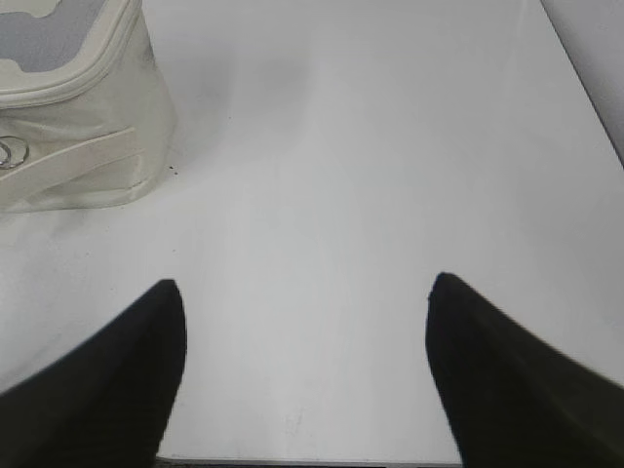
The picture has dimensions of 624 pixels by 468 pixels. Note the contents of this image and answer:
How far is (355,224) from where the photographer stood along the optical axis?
0.418 m

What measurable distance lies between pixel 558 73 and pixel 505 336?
54.0 centimetres

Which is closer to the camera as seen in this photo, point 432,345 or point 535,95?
point 432,345

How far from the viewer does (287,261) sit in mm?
395

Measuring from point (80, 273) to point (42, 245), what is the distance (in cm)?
4.6

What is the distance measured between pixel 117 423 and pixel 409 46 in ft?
1.808

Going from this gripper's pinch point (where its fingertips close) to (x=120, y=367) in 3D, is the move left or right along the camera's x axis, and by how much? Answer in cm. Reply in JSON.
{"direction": "left", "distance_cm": 3.2}

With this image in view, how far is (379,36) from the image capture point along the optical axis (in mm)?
568

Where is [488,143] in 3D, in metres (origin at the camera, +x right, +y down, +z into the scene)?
(0.173, -0.072, 0.475)

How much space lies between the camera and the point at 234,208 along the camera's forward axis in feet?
1.394

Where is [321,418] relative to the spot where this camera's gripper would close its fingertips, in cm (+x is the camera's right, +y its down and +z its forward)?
(0.6, 11.3, 20.7)

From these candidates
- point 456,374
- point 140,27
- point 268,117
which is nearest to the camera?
point 456,374

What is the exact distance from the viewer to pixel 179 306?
0.372ft

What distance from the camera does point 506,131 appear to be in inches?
19.14

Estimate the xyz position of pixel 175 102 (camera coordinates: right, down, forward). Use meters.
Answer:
(-0.144, -0.117, 0.496)

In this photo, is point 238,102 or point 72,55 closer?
point 72,55

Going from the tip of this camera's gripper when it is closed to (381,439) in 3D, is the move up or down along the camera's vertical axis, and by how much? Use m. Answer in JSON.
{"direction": "down", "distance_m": 0.124}

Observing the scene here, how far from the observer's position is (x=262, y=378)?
34.2 cm

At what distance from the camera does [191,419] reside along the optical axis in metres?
0.326

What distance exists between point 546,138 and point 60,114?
16.99 inches

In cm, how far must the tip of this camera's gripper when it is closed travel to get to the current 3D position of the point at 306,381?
23.9

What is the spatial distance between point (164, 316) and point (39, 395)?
0.103 ft

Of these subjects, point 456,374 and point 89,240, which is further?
point 89,240

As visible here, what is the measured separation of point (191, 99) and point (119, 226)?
0.532ft

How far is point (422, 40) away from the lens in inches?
22.27

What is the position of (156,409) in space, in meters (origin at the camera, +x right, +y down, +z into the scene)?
(-0.032, 0.040, 0.099)

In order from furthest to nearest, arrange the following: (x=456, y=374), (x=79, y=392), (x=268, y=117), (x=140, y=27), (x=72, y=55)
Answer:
(x=268, y=117) → (x=140, y=27) → (x=72, y=55) → (x=456, y=374) → (x=79, y=392)
